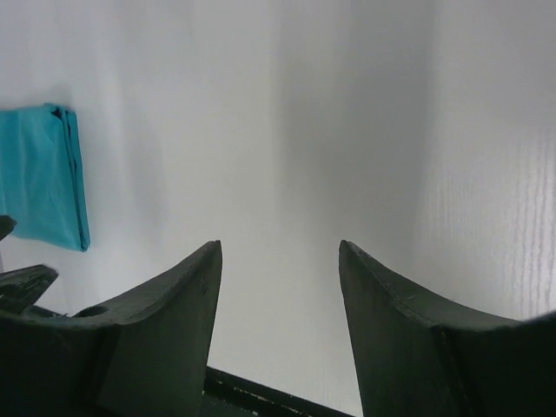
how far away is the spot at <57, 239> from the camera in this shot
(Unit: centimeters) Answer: Estimated at 49.2 centimeters.
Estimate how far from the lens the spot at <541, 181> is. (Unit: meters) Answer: Estimated at 0.217 meters.
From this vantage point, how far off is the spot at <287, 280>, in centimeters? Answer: The spot at <287, 280> sits about 32.7 centimeters away.
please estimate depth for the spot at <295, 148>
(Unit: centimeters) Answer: Close to 30.0 centimeters.
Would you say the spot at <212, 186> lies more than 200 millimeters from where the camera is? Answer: yes
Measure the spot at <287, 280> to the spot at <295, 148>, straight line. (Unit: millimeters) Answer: Somewhere around 126 millimeters.
